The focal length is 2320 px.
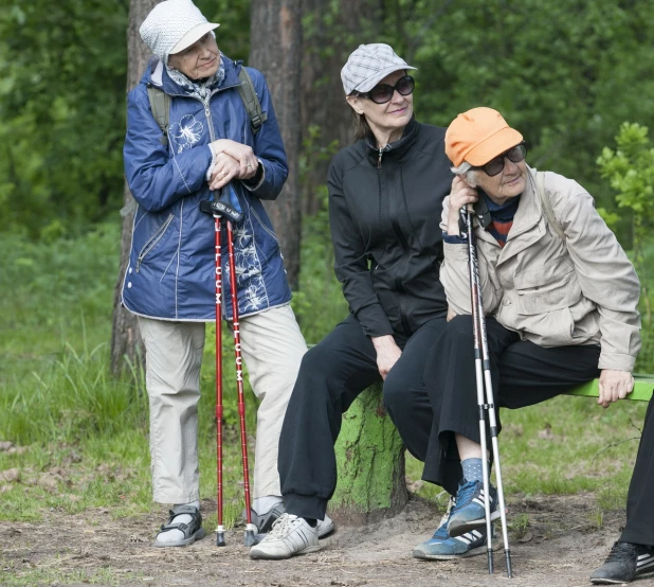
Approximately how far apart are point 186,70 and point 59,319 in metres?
10.4

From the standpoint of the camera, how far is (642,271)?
16547 mm

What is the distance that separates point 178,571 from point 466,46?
18.5m

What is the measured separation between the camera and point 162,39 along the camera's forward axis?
941 cm

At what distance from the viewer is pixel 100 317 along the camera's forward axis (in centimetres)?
1981

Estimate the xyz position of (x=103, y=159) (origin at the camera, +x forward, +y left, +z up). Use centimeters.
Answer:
(2934, 283, 169)

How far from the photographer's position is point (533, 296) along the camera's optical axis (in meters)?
8.75

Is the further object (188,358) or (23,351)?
(23,351)

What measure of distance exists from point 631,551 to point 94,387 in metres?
5.91

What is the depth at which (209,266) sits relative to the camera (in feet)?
31.7

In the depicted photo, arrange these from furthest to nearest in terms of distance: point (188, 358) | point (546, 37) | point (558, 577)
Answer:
point (546, 37), point (188, 358), point (558, 577)

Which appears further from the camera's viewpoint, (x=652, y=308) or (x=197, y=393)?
(x=652, y=308)

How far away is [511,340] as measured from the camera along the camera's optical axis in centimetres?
909

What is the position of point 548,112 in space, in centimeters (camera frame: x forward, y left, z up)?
(2781, -265, 216)

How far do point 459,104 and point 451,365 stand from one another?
62.0 ft

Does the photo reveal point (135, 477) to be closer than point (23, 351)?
Yes

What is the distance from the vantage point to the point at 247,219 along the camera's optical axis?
986cm

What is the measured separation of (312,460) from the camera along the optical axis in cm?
920

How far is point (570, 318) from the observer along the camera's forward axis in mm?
8672

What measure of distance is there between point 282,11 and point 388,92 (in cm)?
598

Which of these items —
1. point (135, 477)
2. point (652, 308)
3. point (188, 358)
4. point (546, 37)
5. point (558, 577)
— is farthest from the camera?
point (546, 37)

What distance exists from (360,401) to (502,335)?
4.03 feet

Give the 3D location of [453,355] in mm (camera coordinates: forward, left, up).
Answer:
(8781, -478, -234)
